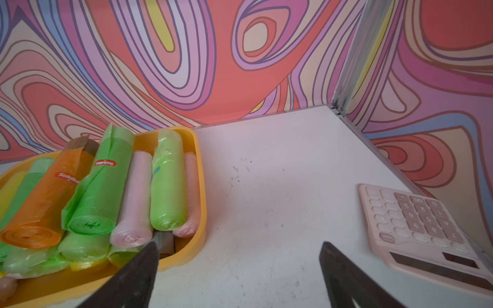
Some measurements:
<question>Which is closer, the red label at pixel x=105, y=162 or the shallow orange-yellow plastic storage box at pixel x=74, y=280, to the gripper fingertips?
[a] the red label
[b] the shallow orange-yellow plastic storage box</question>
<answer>[a]</answer>
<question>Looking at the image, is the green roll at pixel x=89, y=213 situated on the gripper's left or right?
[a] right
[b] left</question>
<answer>[b]</answer>
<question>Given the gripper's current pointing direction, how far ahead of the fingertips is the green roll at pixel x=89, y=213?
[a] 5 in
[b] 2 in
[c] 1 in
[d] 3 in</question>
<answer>[d]</answer>
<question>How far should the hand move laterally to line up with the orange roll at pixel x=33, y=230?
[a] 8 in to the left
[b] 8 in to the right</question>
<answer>[a]</answer>
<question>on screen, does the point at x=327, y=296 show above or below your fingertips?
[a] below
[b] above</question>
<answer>[a]</answer>
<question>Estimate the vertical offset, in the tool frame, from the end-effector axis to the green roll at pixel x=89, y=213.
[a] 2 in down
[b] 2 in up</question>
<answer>[a]</answer>
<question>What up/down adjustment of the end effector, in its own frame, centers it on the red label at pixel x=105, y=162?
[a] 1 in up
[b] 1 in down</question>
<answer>[b]</answer>
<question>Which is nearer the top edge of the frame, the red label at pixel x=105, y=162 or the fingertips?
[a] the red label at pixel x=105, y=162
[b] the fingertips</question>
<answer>[a]</answer>
